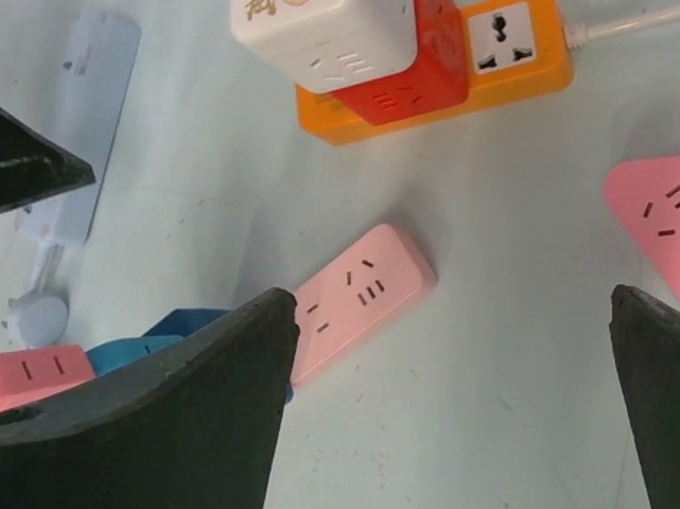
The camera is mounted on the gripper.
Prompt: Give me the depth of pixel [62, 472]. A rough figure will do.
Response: 3 inches.

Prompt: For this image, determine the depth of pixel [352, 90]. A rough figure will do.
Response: 12 inches.

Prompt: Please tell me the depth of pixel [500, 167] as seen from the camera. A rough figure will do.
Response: 13 inches.

